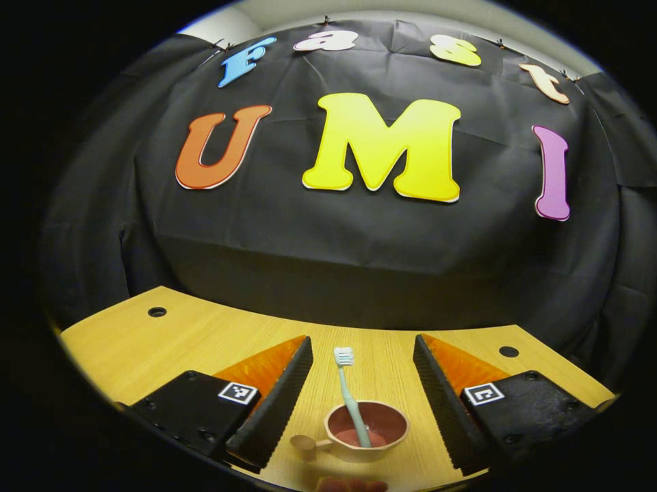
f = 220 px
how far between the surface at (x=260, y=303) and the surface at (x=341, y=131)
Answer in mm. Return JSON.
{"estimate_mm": 552}
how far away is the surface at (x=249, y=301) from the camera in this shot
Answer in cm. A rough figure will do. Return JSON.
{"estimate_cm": 56}
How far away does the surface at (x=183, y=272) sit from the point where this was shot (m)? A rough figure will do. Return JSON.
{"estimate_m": 0.57}
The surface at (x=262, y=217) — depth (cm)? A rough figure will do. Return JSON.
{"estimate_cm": 53}
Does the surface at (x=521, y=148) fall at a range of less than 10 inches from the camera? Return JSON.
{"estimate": false}
